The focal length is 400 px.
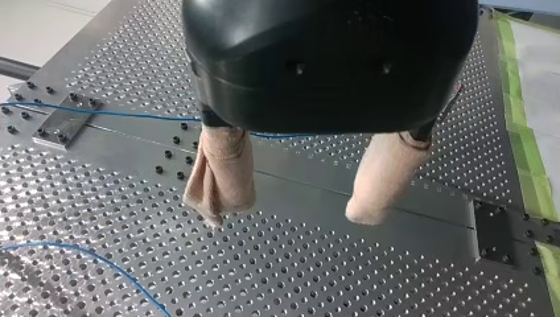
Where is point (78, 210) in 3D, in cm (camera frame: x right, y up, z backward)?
(-25.2, -4.9, -49.3)

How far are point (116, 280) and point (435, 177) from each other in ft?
1.531

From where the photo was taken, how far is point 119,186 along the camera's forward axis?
524mm

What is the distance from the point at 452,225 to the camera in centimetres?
56.7

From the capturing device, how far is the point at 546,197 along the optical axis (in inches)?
24.76

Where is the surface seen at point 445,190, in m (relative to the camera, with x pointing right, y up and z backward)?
(0.243, -0.030, -0.607)

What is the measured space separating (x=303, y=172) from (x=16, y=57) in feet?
5.081

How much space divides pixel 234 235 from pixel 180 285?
0.088m

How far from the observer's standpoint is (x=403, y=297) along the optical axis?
485 millimetres

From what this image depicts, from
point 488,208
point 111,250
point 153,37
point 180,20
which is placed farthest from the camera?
point 180,20

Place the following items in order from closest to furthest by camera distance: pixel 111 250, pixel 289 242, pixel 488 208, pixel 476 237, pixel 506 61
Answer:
1. pixel 111 250
2. pixel 289 242
3. pixel 476 237
4. pixel 488 208
5. pixel 506 61

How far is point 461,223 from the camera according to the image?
1.873 feet

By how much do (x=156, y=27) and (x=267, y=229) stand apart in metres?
0.476

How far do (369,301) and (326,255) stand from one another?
0.073 m

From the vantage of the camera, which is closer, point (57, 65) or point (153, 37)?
point (57, 65)

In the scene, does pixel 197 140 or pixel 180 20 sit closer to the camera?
pixel 197 140

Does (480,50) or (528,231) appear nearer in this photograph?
(528,231)

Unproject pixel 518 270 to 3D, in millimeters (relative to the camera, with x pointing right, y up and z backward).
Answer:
(311, -132, -535)

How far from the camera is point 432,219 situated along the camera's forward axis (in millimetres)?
567

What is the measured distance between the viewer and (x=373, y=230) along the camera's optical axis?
54.1cm

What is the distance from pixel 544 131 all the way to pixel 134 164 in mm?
712

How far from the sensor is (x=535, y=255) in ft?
1.820

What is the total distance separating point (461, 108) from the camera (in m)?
0.740
